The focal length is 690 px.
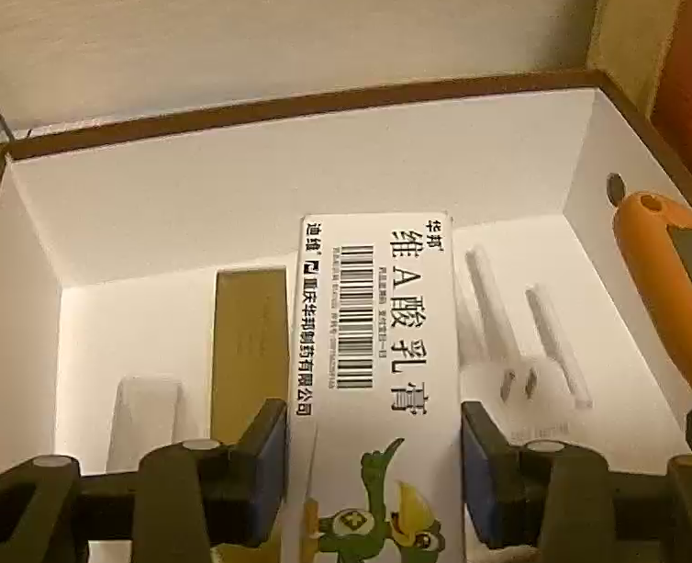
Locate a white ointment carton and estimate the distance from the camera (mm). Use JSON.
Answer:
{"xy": [372, 392], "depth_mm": 144}

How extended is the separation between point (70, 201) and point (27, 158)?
0.037 metres

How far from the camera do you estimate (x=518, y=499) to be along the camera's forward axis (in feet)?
0.323

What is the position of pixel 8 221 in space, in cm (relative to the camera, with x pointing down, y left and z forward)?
(-2.9, 17.3, 31.9)

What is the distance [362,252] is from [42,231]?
0.886ft

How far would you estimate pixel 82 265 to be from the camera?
0.390 m

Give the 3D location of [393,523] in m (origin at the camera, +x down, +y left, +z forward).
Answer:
(0.048, -0.009, 0.130)

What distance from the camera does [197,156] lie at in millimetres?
348

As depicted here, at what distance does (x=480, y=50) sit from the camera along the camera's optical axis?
0.541m

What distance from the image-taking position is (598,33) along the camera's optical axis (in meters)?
0.474

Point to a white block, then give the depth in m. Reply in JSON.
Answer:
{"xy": [147, 420], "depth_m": 0.296}

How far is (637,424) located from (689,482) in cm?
28.5

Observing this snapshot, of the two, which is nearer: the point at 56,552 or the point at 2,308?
the point at 56,552

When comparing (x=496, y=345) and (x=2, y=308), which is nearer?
(x=2, y=308)

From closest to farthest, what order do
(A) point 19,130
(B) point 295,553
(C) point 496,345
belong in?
(B) point 295,553 → (C) point 496,345 → (A) point 19,130

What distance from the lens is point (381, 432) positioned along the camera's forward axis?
5.50 inches

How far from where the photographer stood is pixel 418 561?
0.126m

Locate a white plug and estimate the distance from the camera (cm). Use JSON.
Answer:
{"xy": [519, 364], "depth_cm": 33.1}

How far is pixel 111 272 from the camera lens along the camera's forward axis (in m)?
0.399

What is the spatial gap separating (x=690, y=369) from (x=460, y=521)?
7.9 cm

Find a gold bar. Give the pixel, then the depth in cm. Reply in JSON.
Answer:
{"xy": [248, 328], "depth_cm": 31.4}
